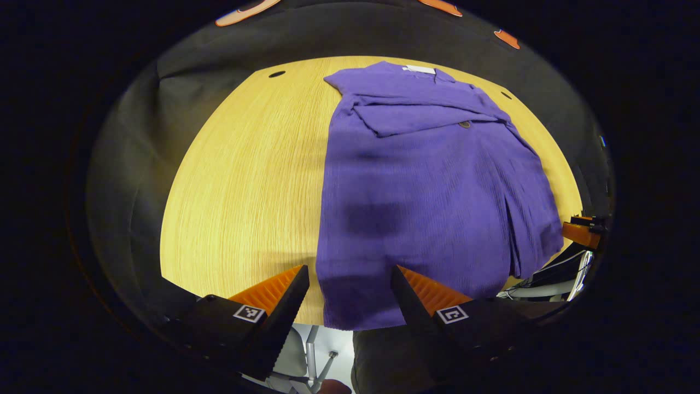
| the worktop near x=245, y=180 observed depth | 8.2 in |
